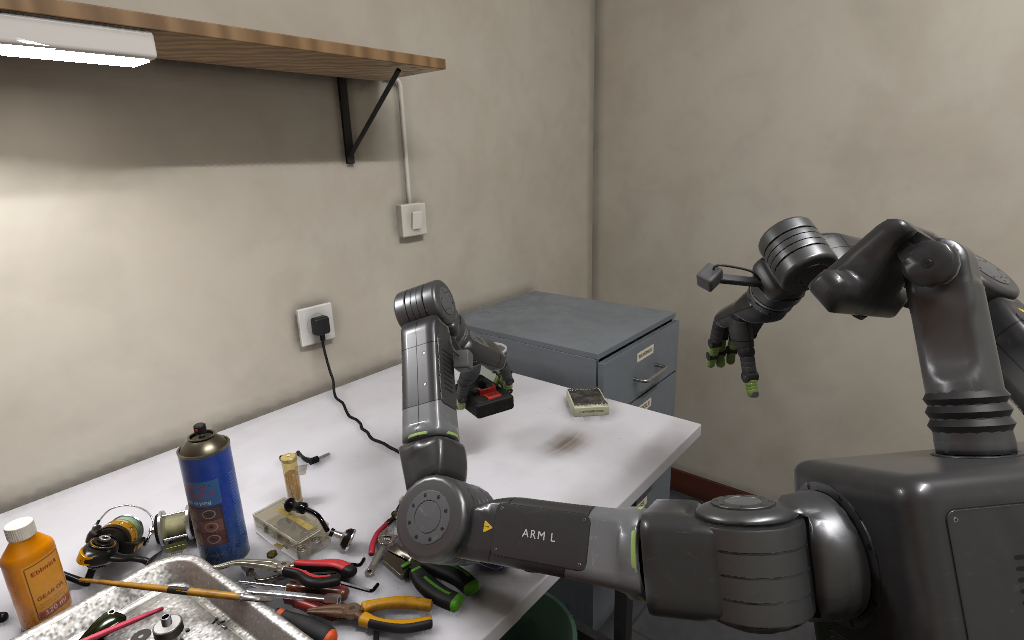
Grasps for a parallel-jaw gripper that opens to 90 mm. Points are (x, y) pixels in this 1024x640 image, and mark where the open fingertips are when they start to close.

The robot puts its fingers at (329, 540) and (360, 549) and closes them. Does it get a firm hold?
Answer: No

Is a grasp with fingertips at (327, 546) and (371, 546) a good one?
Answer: No

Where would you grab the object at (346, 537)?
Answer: [[335, 561], [363, 532]]

